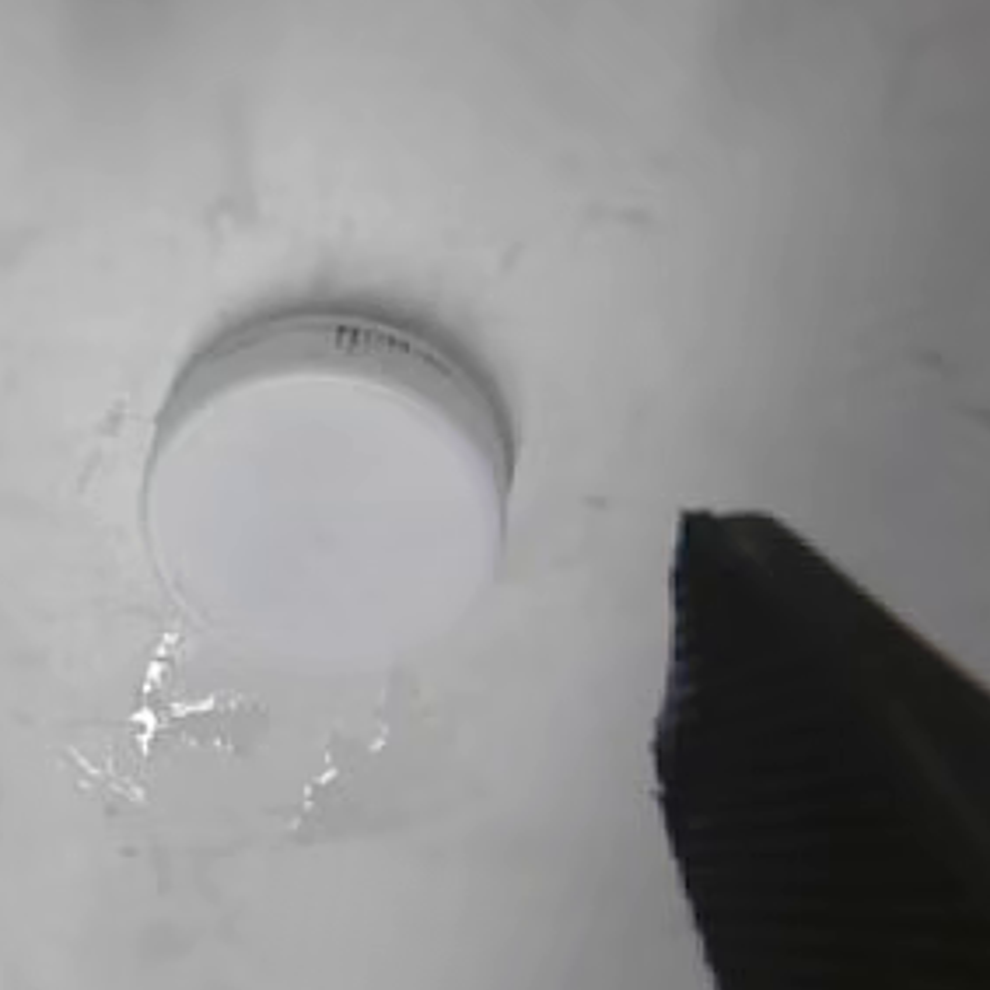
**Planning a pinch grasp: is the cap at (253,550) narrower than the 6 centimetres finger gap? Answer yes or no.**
Yes

